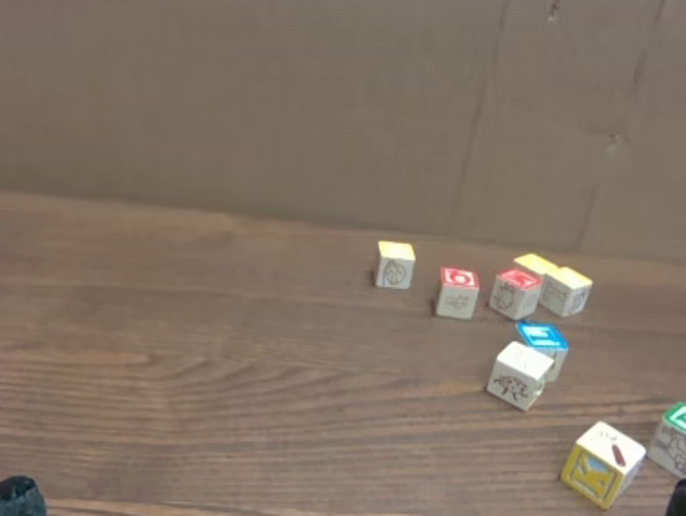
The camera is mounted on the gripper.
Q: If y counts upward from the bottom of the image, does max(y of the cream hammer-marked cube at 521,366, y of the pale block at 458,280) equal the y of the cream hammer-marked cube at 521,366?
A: no
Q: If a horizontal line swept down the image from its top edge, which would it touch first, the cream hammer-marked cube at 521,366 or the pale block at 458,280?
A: the pale block
